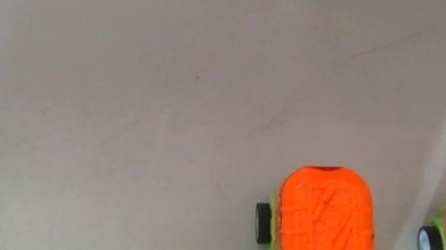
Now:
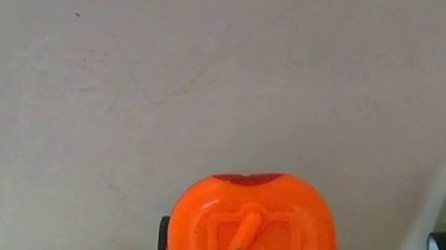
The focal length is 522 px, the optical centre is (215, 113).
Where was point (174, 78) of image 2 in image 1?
[259, 121]
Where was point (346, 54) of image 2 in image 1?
[368, 111]
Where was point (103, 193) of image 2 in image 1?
[212, 192]
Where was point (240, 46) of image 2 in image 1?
[302, 103]
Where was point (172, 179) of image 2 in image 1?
[258, 185]
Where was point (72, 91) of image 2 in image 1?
[193, 126]
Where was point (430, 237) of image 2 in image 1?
[422, 228]
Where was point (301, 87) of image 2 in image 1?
[340, 130]
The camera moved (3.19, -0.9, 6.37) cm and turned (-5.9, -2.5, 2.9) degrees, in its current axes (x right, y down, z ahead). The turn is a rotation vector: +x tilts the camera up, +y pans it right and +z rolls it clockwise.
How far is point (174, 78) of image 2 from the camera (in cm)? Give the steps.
Match in image 1: (259, 121)
Lens distortion: small
Without the rotation = (259, 121) rotated by (5.9, 2.5, -2.9) degrees = (281, 64)
Disparity in x = 281 - 174 = 107 px
Pixels from centre = 281 - 215 = 66 px
Depth = (focal length * move right - pixels from centre * move ahead) / disparity = (522 * 3.19 - 66 * 6.37) / 107 = (1665.18 - 420.42) / 107 = 1244.76 / 107 = 11.6 cm
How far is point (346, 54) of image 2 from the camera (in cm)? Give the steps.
Match in image 1: (368, 111)
Lens distortion: small
Without the rotation = (368, 111) rotated by (5.9, 2.5, -2.9) degrees = (392, 48)
Disparity in x = 392 - 346 = 46 px
Pixels from centre = 392 - 215 = 177 px
Depth = (focal length * move right - pixels from centre * move ahead) / disparity = (522 * 3.19 - 177 * 6.37) / 46 = (1665.18 - 1127.49) / 46 = 537.69 / 46 = 11.7 cm
